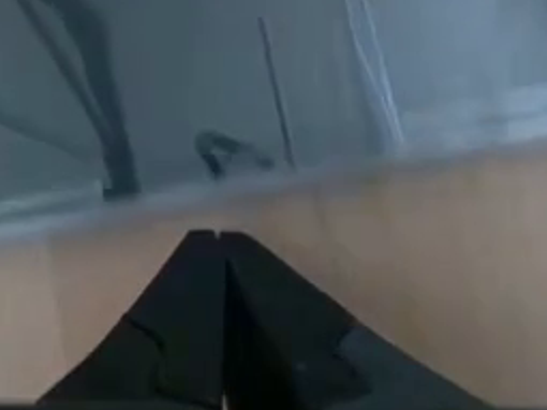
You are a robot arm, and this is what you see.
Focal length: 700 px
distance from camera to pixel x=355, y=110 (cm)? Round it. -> 10cm
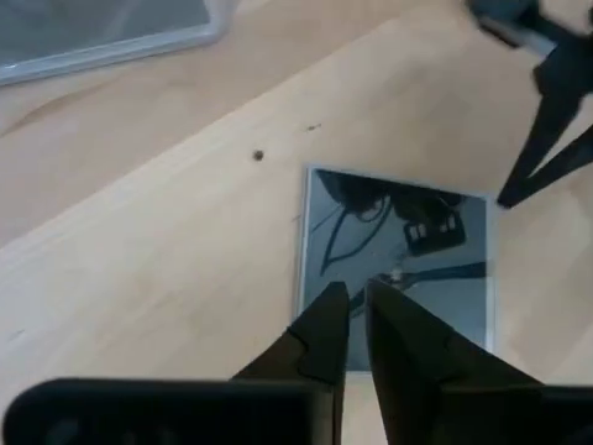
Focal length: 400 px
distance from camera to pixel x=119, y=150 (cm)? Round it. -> 22cm
